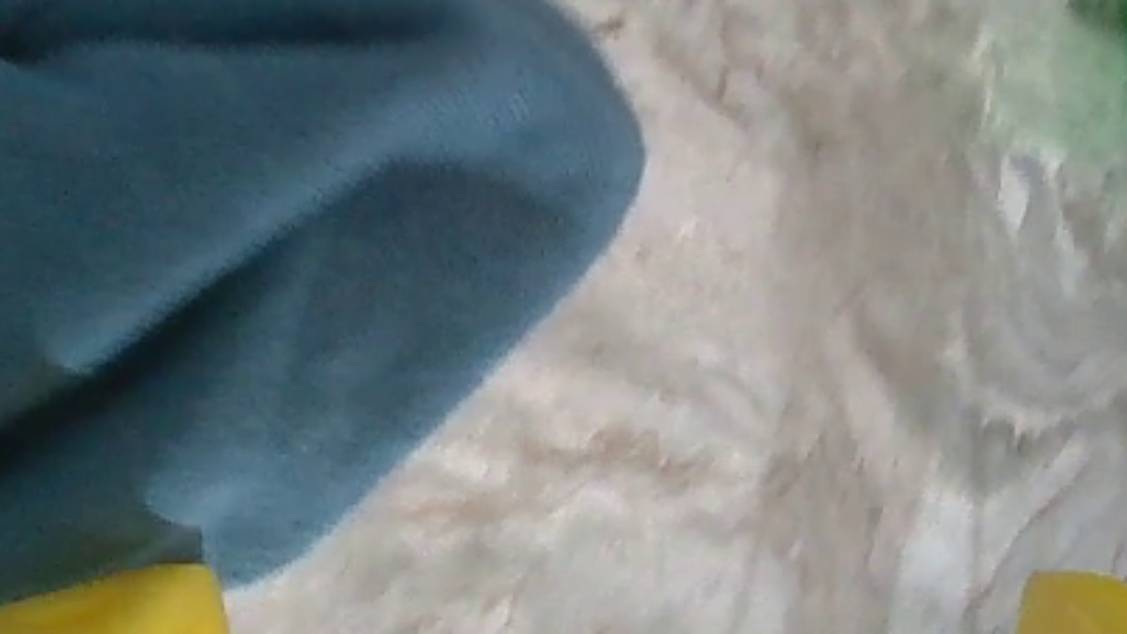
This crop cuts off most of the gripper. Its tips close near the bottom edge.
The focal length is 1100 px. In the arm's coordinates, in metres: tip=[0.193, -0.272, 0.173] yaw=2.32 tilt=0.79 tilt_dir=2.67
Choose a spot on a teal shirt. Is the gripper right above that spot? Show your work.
Teal shirt: at (96, 77)
Spot straight below the gripper: (342, 449)
Offset right in the image ≈ -0.016 m
Offset up in the image ≈ 0.042 m
Image right, in the arm's axes = (cos(yaw), sin(yaw)) = (cos(2.32), sin(2.32)) = (-0.681, 0.732)
Image up, in the arm's axes = (-sin(yaw), cos(yaw)) = (-0.732, -0.681)
Move = offset right × image right + offset up × image up = -0.016 × (-0.681, 0.732) + 0.042 × (-0.732, -0.681) = (-0.020, -0.040) m
Target = tip + move = (0.193, -0.272) + (-0.020, -0.040) = (0.173, -0.312) m
Distance to move = √((-0.020)² + (-0.040)²) = 0.045 m
Lined up (within 0.02 m)? 0.045 ≥ 0.02, so no
